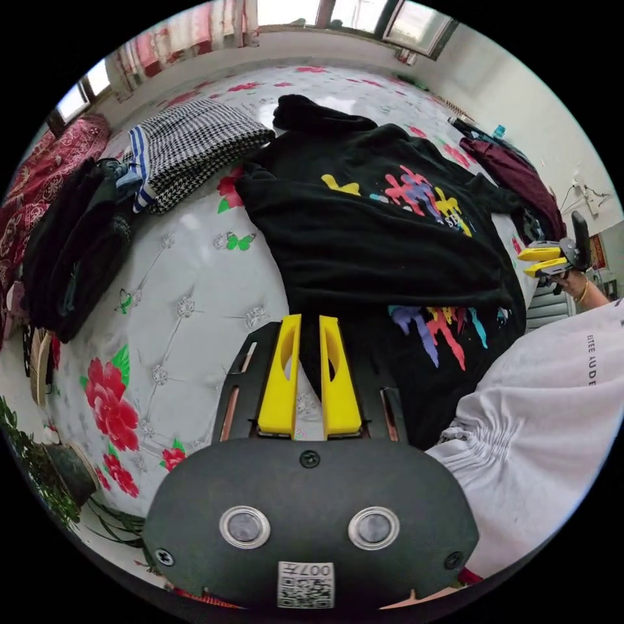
I want to know how far the point at (221, 251) is from the point at (393, 168). (in inches) No need to be exact. Write numbers in words.

Fifteen inches

camera to the point at (221, 251) distance pls
(in inches) No need to be exact. Write numbers in words.

Ten inches

please estimate depth for the point at (311, 390)
(in inches) No need to be exact. Write numbers in words.

Nine inches

